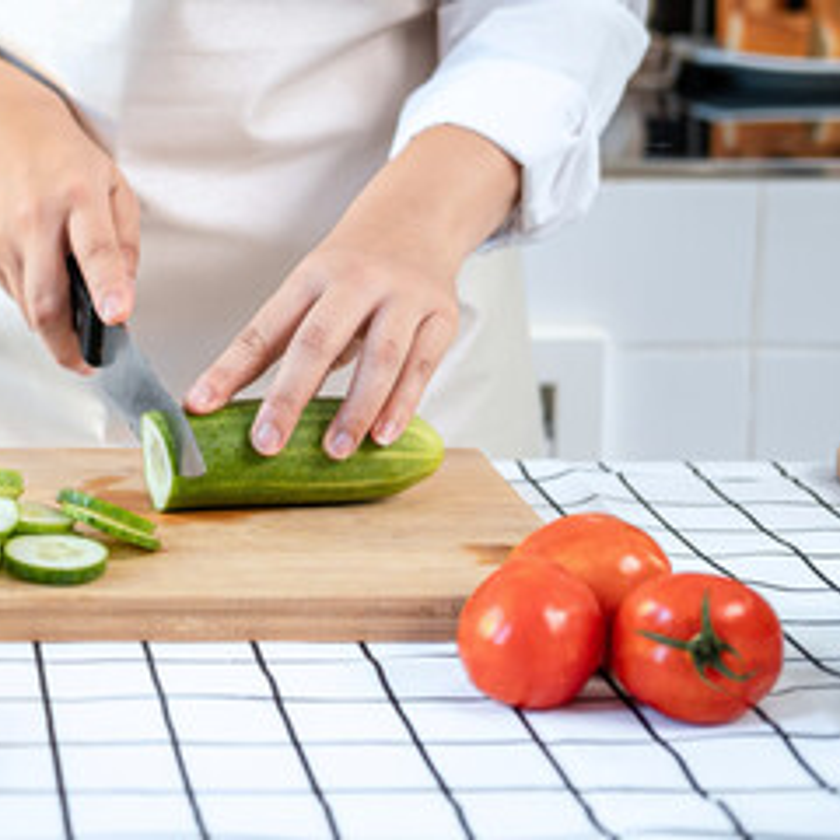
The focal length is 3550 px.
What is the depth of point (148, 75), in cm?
173.7
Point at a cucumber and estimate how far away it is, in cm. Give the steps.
Pixel: (285, 467)
Opposite edges: (145, 463), (439, 460)
Apparent size = √((439 - 145)² + (463 - 460)²) = 294 px
Actual size ≈ 12.4 cm
Depth = focal length × actual size / apparent size = 3550 × 12.4 / 294 = 149.7 cm
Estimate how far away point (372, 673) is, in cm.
130.0
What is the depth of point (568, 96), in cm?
161.6
